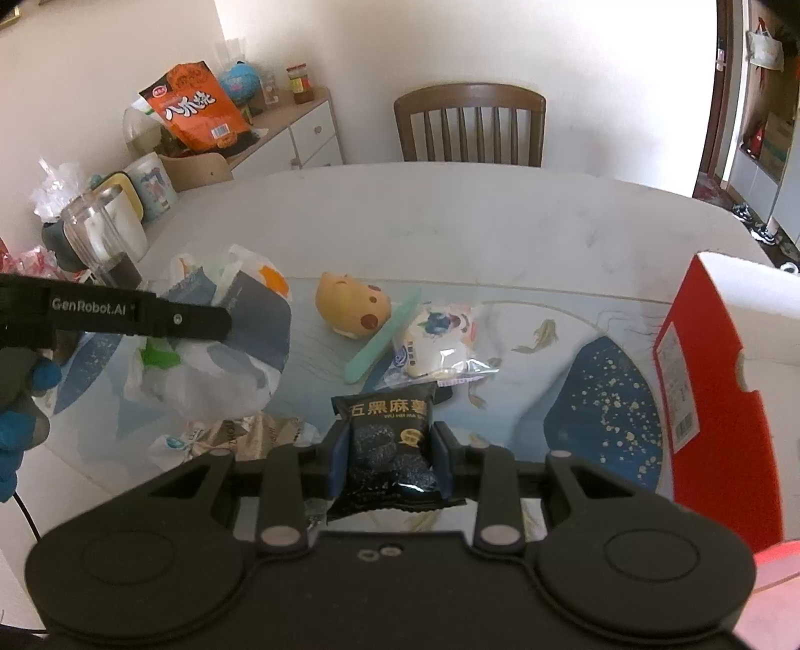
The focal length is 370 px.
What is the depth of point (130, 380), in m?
0.169
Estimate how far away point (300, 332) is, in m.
0.355
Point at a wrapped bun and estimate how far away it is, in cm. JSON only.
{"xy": [435, 335], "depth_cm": 27.0}
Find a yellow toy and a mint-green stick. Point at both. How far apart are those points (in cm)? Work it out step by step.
Yellow toy: pixel (352, 310), depth ≈ 30.3 cm
Mint-green stick: pixel (386, 332), depth ≈ 30.1 cm
Gap across the image ≈ 3.2 cm
Depth gap = 30.3 - 30.1 = 0.2 cm
Straight-line distance = √(gap across the image² + depth gap²) = √(3.2² + 0.2²) = 3.2 cm
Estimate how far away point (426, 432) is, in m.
0.141
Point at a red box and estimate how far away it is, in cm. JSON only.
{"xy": [709, 379], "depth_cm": 17.6}
